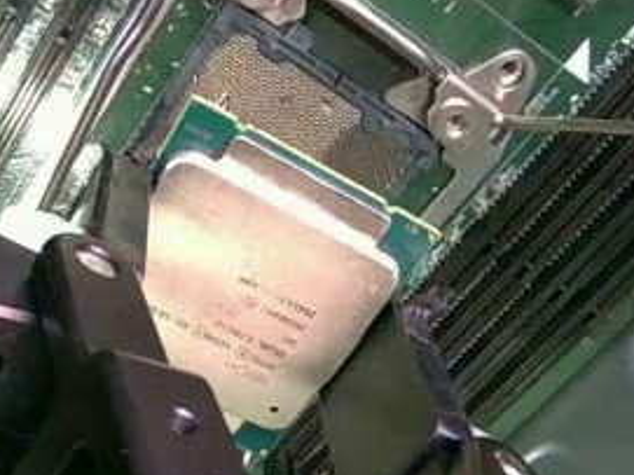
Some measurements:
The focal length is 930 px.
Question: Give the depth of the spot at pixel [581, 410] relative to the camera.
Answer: About 219 millimeters.

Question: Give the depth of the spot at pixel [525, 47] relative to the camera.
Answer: About 185 millimeters.

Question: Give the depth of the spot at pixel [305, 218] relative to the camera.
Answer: About 143 millimeters.

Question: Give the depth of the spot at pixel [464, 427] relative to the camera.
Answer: About 130 millimeters.

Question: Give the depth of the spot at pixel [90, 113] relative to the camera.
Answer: About 177 millimeters.

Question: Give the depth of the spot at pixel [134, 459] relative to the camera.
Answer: About 75 millimeters.

